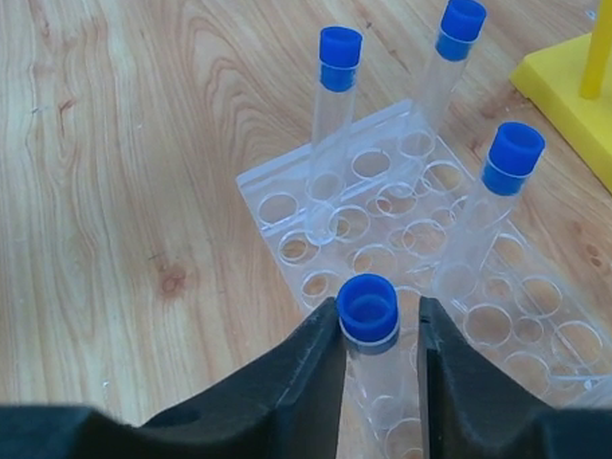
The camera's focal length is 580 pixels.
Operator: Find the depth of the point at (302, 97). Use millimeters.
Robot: 289 mm
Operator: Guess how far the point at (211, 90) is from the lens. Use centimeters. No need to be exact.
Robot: 30 cm
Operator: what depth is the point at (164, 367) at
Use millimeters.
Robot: 220 mm
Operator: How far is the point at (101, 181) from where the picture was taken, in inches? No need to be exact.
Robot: 11 in
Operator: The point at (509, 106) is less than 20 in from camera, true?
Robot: Yes
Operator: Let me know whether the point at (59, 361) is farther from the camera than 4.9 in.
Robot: Yes
